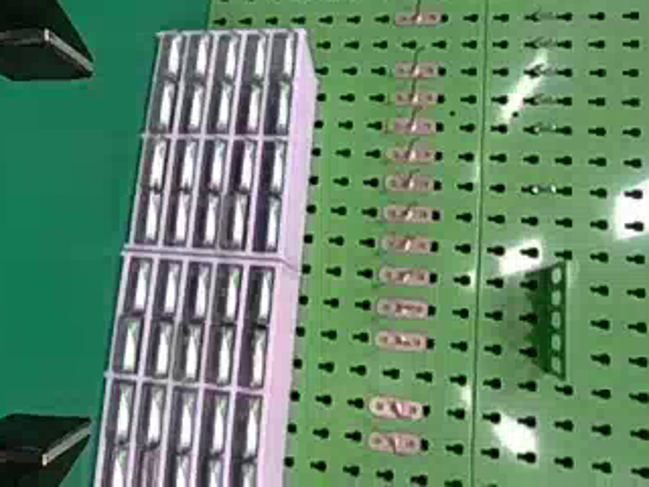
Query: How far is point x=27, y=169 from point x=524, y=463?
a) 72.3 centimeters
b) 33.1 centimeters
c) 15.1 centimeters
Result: a) 72.3 centimeters
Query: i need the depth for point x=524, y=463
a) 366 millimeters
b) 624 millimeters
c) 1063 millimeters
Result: b) 624 millimeters
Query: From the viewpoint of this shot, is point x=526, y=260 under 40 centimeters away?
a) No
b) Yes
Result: a) No
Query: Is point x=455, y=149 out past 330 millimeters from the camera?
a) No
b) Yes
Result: b) Yes
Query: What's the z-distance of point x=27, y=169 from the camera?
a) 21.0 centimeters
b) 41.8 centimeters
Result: b) 41.8 centimeters
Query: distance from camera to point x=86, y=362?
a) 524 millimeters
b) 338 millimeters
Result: a) 524 millimeters
